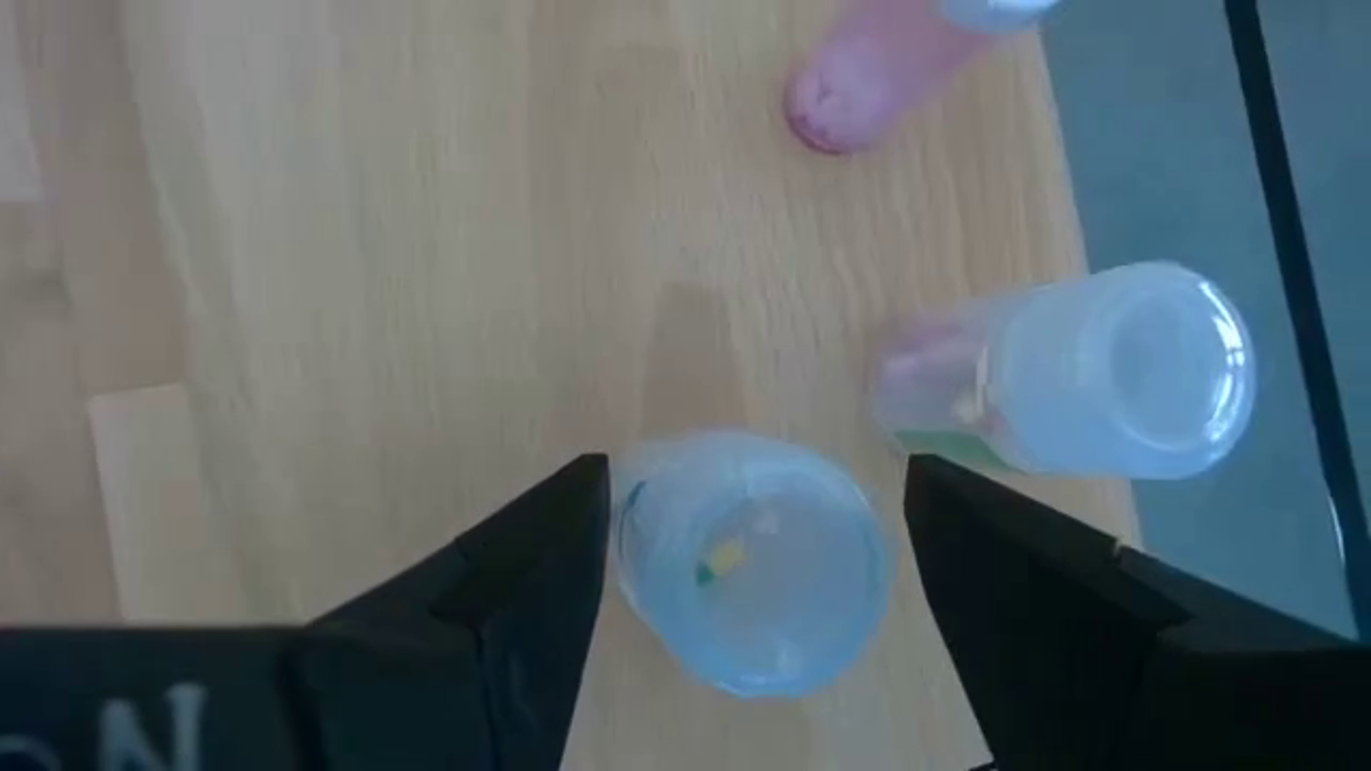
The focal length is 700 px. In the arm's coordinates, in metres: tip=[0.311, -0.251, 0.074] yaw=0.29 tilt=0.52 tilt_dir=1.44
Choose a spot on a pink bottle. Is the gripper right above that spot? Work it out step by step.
Pink bottle: at (896, 46)
Spot straight below the gripper: (752, 499)
Error right in the image: about 0.026 m
Error up in the image: about 0.078 m
Image right, in the arm's axes = (cos(yaw), sin(yaw)) = (cos(0.29), sin(0.29)) = (0.958, 0.286)
Image up, in the arm's axes = (-sin(yaw), cos(yaw)) = (-0.286, 0.958)
Move = error right * image right + error up * image up = 0.026 * (0.958, 0.286) + 0.078 * (-0.286, 0.958) = (0.003, 0.082) m
Target = tip + move = (0.311, -0.251) + (0.003, 0.082) = (0.314, -0.169) m
Length of the move = sqrt(0.003^2 + 0.082^2) = 0.082 m
Lined up (within 0.02 m)? 0.082 >= 0.02, so no
